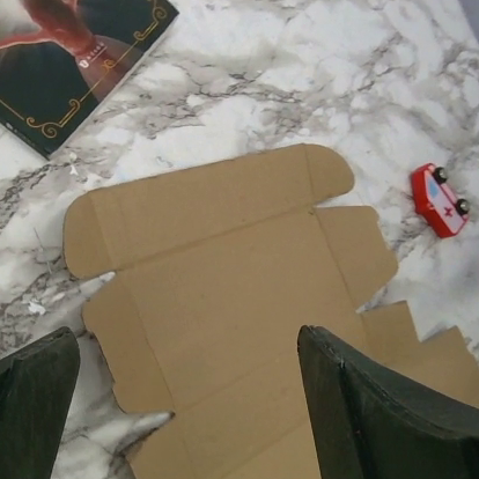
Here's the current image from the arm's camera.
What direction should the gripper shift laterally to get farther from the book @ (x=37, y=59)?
right
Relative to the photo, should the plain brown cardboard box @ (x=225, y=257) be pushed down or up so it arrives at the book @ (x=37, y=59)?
up
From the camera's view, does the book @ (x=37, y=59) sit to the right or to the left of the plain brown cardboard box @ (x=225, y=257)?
left
